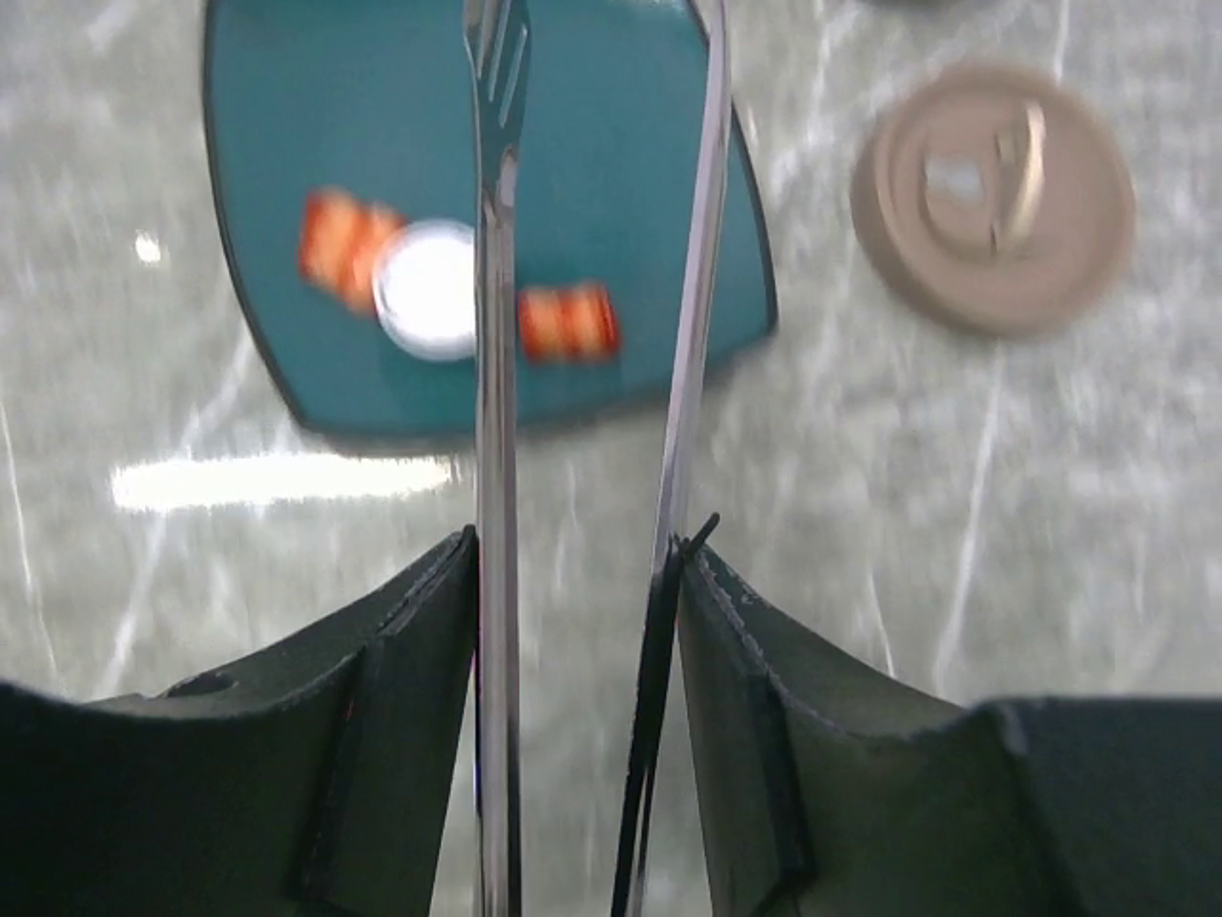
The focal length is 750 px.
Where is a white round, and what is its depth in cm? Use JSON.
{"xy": [430, 287], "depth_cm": 24.1}
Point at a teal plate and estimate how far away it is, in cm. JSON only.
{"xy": [611, 172], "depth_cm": 27.8}
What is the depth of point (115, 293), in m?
0.257
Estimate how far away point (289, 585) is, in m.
0.251
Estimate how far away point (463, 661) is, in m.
0.132
